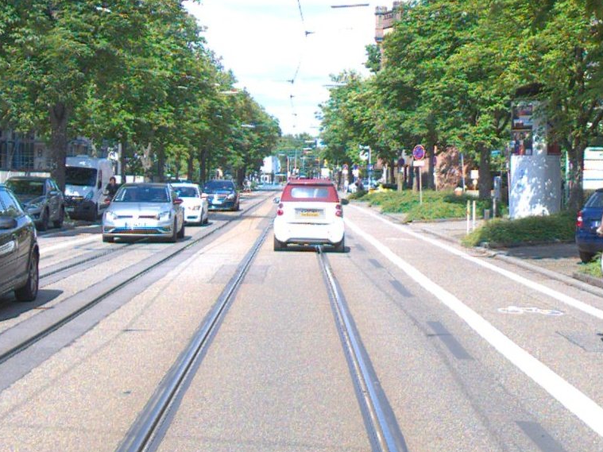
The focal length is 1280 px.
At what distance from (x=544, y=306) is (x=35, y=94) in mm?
30979

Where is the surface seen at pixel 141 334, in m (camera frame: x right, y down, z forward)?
(-1.58, 1.02, 12.75)

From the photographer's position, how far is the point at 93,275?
20.4 metres

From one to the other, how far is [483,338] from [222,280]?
7541 mm

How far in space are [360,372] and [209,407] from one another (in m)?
1.98

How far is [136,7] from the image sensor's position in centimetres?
4509

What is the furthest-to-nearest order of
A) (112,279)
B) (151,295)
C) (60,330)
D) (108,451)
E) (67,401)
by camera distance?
(112,279), (151,295), (60,330), (67,401), (108,451)

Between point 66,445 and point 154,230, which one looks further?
point 154,230

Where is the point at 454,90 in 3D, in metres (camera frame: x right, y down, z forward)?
(6.08, -5.15, 50.83)

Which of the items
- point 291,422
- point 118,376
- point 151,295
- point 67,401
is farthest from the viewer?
point 151,295

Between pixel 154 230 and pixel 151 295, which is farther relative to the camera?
pixel 154 230

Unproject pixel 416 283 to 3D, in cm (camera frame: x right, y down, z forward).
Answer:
(178, 84, 1983)

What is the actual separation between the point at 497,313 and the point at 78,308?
504 cm

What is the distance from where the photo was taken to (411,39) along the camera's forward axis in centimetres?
5343

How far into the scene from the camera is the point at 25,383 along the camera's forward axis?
9.66m

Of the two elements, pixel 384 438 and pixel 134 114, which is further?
pixel 134 114

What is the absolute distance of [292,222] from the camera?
90.7ft

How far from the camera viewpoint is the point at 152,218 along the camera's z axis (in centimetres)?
3139

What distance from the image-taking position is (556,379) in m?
10.3

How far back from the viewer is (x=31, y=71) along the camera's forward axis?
139 feet

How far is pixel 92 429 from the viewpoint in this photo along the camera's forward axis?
7.88 meters

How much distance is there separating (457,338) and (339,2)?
4347cm

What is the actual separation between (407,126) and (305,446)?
72004 millimetres
